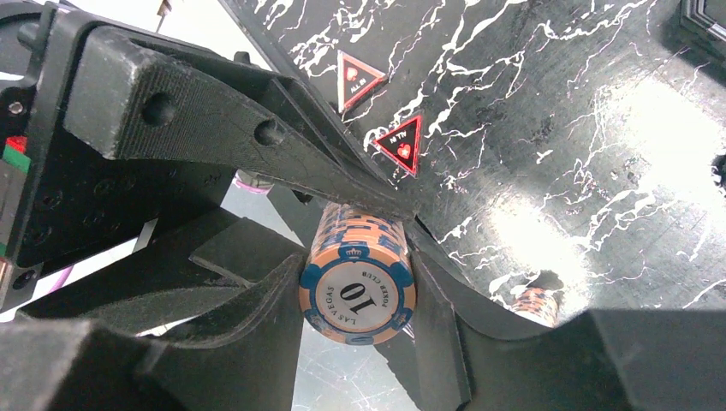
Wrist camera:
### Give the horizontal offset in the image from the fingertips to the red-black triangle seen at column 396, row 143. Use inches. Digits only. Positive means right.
1.6

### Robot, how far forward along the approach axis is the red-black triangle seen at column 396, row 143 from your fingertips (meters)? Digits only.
0.225

